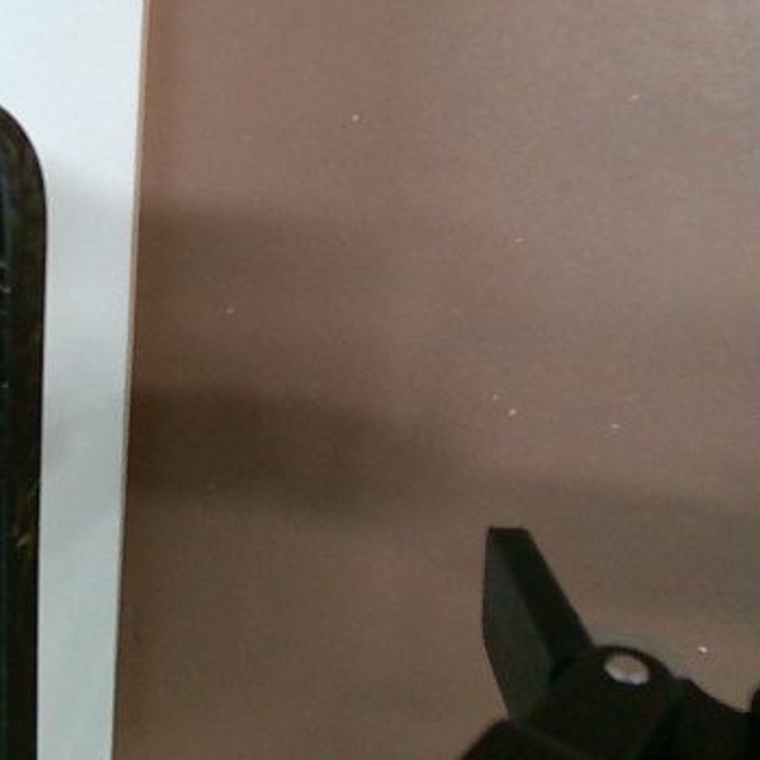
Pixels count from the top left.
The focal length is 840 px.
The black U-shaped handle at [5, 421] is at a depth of 126 mm.
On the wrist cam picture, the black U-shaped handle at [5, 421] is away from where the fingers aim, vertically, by 41 mm up.
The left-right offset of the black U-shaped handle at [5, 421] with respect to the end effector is 33 mm to the left.
